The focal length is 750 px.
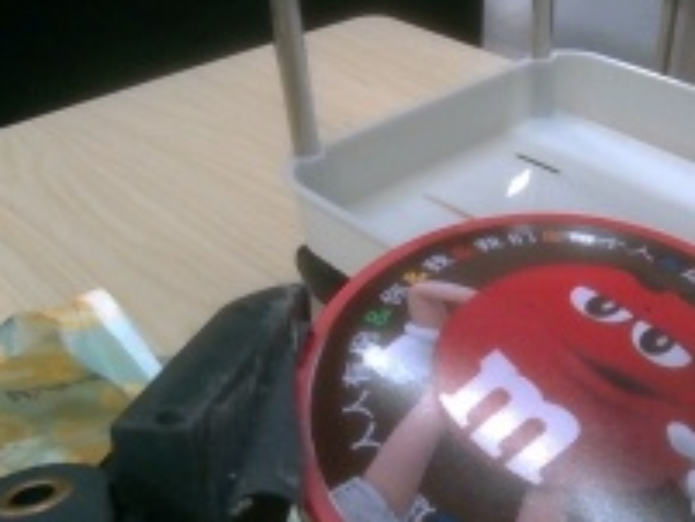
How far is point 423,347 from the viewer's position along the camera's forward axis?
8.9cm

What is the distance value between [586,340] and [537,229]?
2.5 cm

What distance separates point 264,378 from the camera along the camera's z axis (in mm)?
83

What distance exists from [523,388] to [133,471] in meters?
0.041

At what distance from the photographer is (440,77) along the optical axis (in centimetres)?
59.5

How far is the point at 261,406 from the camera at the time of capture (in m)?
0.083

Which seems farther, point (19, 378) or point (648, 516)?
point (19, 378)

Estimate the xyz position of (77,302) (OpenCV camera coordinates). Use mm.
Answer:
(-80, 13, 247)

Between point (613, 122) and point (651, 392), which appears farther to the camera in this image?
point (613, 122)

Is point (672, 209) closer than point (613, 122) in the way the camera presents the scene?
Yes

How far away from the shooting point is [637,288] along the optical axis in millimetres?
93

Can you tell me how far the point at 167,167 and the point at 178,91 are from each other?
4.56 inches

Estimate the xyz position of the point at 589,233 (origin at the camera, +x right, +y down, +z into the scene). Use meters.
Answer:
(0.036, -0.004, 0.107)

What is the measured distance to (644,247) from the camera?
0.342 feet

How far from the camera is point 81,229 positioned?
1.493 feet

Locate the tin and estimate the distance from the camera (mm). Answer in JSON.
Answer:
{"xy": [582, 444], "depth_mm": 77}

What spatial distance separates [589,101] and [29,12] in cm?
72.7

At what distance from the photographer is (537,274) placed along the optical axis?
3.81 inches
